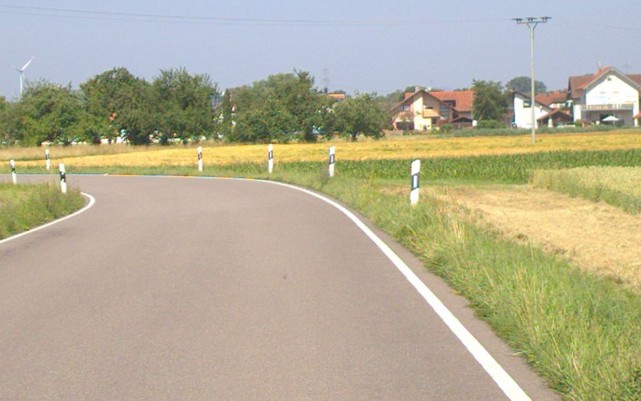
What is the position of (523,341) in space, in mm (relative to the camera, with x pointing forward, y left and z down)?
(16327, -1435, 991)

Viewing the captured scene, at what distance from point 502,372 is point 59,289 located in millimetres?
8957

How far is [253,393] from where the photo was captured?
13.4m

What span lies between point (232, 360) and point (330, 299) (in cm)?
536

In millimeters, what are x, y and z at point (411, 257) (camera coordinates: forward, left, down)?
(26769, -1058, 657)

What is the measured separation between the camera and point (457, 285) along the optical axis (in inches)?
884

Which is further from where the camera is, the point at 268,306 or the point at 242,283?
the point at 242,283

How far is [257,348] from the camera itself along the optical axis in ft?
52.3

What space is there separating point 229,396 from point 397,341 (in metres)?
3.57

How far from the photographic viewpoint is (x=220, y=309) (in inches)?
760

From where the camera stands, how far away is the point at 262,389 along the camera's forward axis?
531 inches

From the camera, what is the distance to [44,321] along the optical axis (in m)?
18.9

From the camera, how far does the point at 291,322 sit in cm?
1819

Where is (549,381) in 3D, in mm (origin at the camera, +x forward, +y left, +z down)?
(14043, -1386, 1091)

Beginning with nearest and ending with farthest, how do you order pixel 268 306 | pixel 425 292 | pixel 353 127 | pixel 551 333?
1. pixel 551 333
2. pixel 268 306
3. pixel 425 292
4. pixel 353 127

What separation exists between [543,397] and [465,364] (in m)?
1.86

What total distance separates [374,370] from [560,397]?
5.40ft

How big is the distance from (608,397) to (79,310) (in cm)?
833

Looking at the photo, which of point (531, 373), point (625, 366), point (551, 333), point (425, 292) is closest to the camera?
point (625, 366)

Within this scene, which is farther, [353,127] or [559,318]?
[353,127]

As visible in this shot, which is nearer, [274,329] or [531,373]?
[531,373]

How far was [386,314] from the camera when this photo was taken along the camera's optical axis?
62.0 ft

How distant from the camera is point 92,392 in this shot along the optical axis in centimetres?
1341
